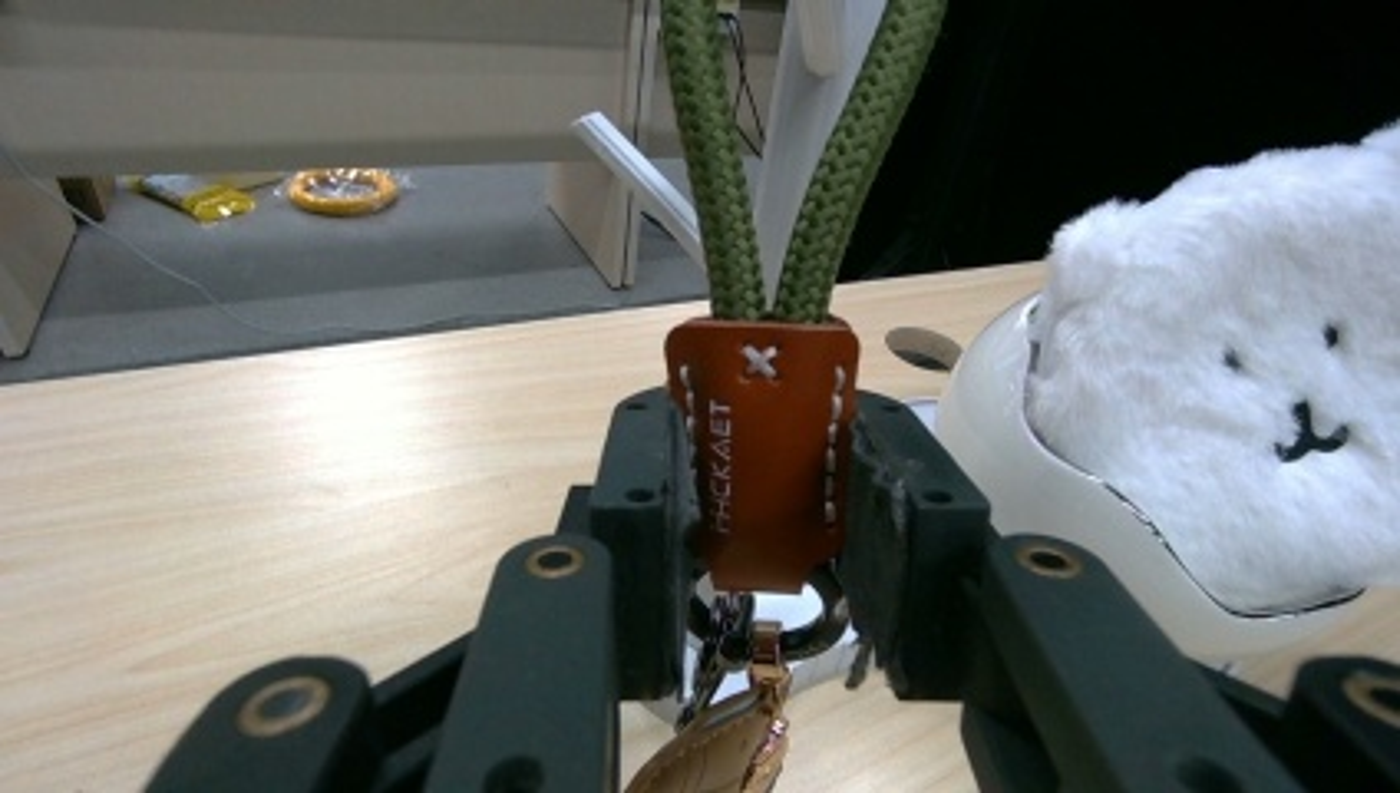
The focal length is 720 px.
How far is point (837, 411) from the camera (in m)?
0.10
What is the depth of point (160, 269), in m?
1.65
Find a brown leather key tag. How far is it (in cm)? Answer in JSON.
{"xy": [761, 384], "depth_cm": 9.6}
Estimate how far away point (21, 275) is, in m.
1.38
